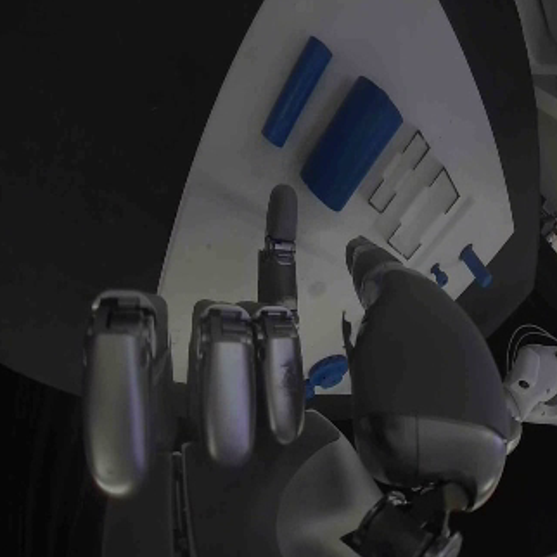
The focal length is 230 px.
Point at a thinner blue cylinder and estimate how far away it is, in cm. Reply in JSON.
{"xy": [469, 255], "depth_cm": 23.2}
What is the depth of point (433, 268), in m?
0.24
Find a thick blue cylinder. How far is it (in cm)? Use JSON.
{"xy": [367, 120], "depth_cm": 11.3}
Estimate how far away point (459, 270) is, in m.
0.27
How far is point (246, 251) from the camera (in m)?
0.16
